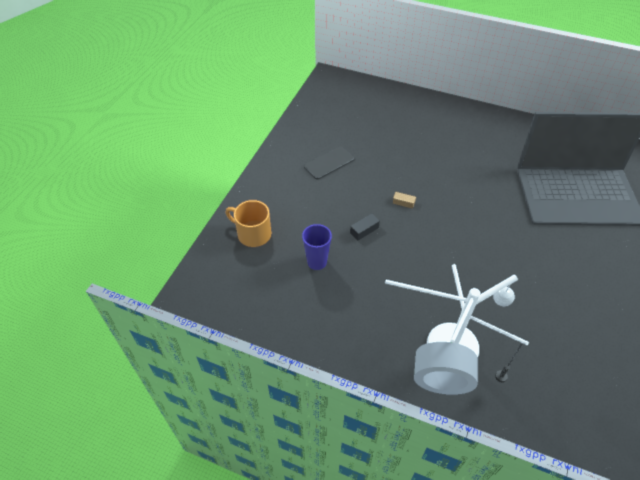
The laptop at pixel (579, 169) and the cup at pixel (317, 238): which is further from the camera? The farther one is the laptop.
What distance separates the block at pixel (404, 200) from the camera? It's roughly 1.48 m from the lens.
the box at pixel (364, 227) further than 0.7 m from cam yes
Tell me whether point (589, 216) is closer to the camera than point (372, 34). yes
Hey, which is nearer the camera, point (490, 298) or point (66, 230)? Point (490, 298).
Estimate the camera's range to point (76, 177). Close to 2.63 m.
